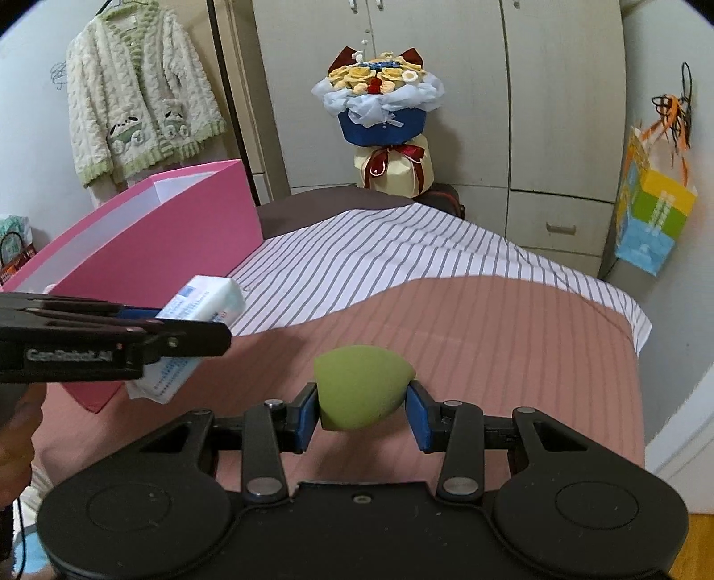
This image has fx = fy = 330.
What's the camera depth reading for the green egg-shaped sponge at column 360, row 381?
Answer: Around 133 mm
How wide is the green egg-shaped sponge at column 360, row 381, for grasping purposes?
Answer: Around 42 mm
